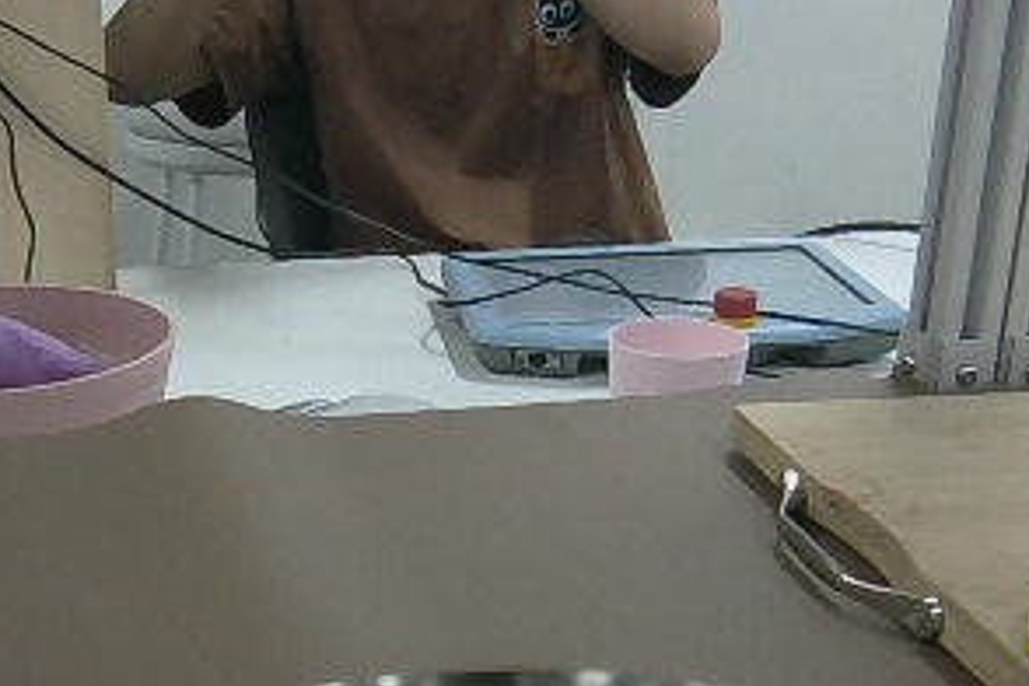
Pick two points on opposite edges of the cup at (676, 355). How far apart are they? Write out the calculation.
Physical size ≈ 7.0 cm
Edges: (610, 355), (747, 355)
Size in pixels = 747 - 610 = 137 px
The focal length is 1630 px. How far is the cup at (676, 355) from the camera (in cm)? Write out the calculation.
Distance = focal length · physical size / size in pixels = 1630 · 7.0 / 137 = 83.3 cm
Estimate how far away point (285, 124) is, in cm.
168.5
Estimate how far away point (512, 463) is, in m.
0.634
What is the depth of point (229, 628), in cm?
50.3
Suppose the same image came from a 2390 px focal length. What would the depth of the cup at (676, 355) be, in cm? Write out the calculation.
Distance = focal length · physical size / size in pixels = 2390 · 7.0 / 137 = 122.1 cm
